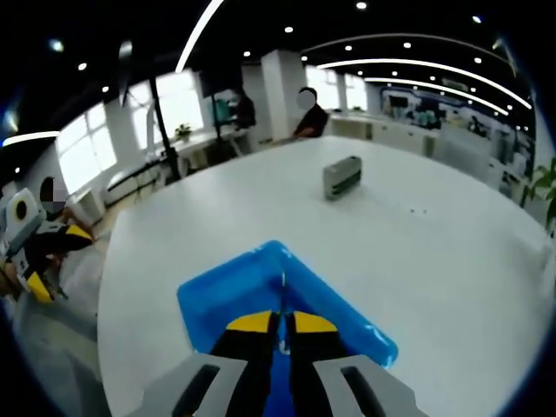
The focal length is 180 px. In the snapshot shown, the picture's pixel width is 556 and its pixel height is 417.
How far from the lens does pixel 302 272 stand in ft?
0.54

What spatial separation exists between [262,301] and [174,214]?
0.34 m

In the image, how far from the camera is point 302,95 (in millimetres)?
1759

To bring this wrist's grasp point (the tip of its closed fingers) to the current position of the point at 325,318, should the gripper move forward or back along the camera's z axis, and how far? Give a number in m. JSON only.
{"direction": "forward", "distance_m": 0.030}

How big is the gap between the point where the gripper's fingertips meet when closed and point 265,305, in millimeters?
75

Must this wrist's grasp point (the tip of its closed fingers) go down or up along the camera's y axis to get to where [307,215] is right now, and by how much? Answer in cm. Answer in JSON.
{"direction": "up", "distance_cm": 7.1}

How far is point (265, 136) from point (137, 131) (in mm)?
2979

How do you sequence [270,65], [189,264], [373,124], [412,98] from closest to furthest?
1. [189,264]
2. [373,124]
3. [270,65]
4. [412,98]

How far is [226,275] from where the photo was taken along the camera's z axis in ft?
0.59

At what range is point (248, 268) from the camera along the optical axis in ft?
0.64

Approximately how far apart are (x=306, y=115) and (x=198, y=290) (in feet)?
7.17

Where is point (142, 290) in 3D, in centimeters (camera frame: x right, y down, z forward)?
(-21.9, 11.0, 21.3)

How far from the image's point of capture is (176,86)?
8.480 feet

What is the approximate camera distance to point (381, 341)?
9.5cm

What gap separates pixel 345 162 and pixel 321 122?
181.9 cm

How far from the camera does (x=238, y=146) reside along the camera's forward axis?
7.211 feet

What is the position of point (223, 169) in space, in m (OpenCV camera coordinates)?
(-0.215, -0.194, 0.650)

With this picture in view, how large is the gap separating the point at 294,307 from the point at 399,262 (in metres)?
0.16

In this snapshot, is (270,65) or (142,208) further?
(270,65)

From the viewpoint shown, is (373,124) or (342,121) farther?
(342,121)

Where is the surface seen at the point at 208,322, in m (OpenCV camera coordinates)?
(-0.081, 0.113, 0.169)

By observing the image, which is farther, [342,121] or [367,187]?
[342,121]

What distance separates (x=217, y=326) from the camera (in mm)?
168

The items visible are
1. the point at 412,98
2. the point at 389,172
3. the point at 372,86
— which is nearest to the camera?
the point at 389,172

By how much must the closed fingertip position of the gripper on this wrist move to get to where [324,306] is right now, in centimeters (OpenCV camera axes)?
(3.5, 1.4, 2.3)

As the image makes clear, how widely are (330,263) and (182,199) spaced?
1.451 feet

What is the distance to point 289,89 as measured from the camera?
9.808 feet
